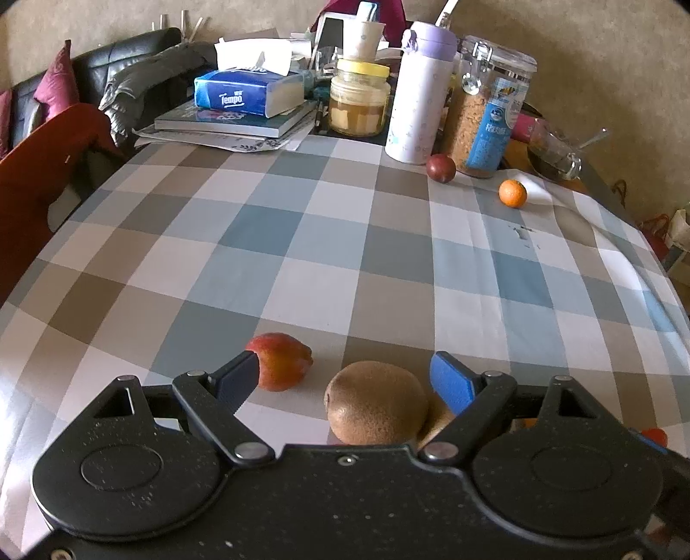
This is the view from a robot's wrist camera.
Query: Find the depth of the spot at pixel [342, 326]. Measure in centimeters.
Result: about 22.5 centimeters
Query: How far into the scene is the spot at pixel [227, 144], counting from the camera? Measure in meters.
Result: about 0.384 meters
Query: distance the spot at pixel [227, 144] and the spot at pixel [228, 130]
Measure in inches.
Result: about 1.6 inches
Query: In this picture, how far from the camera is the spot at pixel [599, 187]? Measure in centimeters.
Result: about 49.6 centimeters
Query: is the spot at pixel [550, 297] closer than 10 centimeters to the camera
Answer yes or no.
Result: no
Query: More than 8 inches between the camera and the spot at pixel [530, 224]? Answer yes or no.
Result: yes
